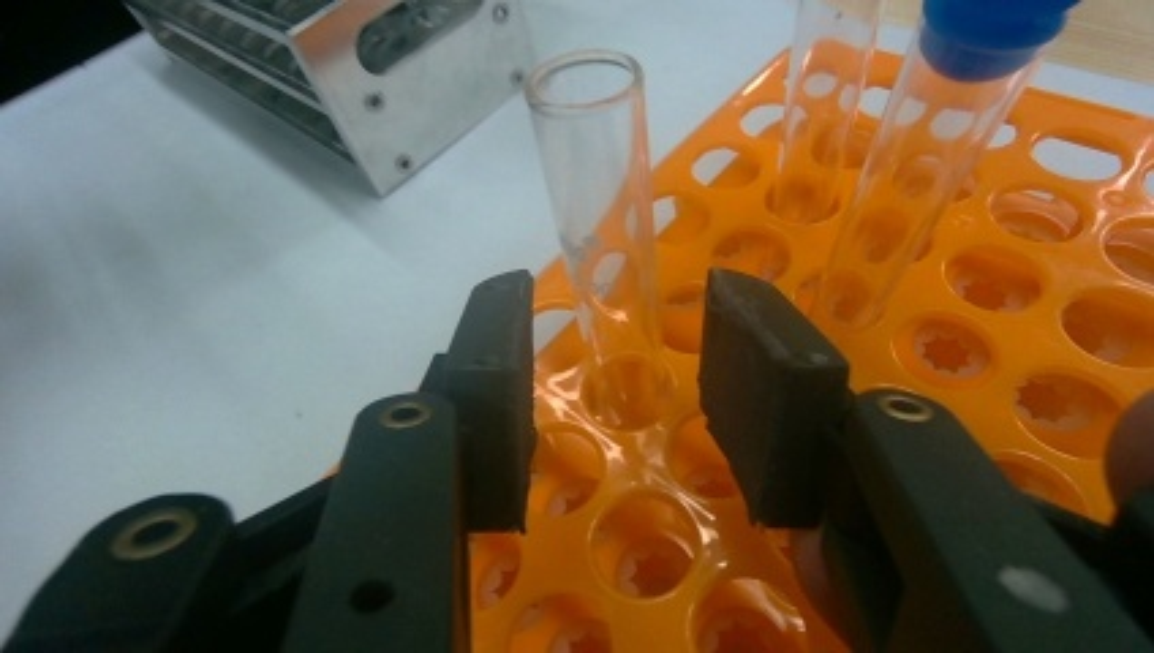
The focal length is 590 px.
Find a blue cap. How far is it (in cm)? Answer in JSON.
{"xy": [983, 36], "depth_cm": 6.5}
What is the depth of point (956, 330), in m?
0.120
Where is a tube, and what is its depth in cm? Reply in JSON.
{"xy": [586, 85], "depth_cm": 7.7}
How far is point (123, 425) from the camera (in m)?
0.208
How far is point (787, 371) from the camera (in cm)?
7.1
